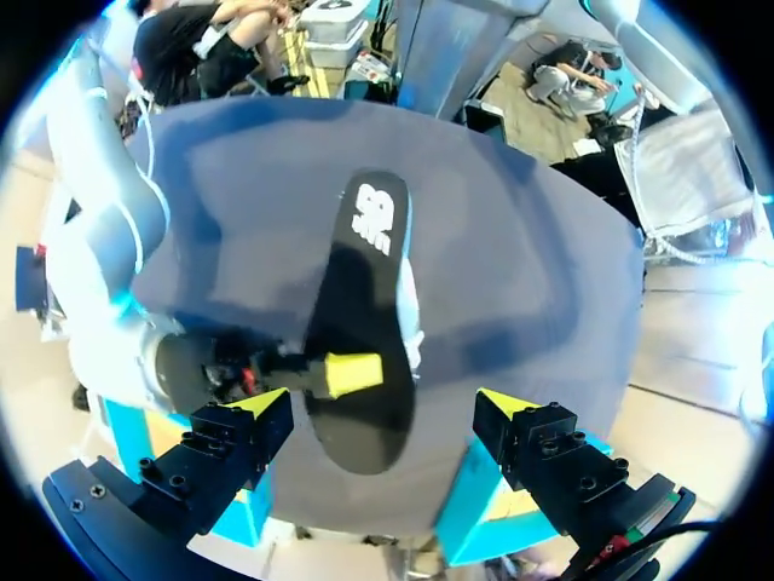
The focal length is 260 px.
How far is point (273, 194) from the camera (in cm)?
41.2
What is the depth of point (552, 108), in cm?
131.7
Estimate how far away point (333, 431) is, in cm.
18.2
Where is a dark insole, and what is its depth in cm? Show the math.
Position in the image: (360, 429)
Edge pixels: (309, 323), (399, 321)
Size in pixels = sqrt((399 - 309)^2 + (323 - 321)^2) = 90 px
Actual size: about 6.6 cm
Distance from the camera = focal length * actual size / size in pixels = 260 * 6.6 / 90 = 19.1 cm
